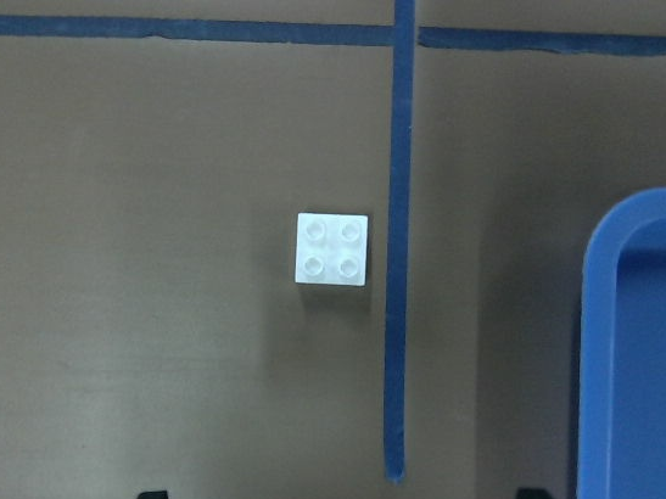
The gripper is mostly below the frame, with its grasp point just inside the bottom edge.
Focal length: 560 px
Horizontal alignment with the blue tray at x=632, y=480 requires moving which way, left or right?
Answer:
right
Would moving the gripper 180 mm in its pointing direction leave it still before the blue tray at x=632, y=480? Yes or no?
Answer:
No
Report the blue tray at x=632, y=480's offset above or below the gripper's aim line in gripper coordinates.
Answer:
Down 46 mm
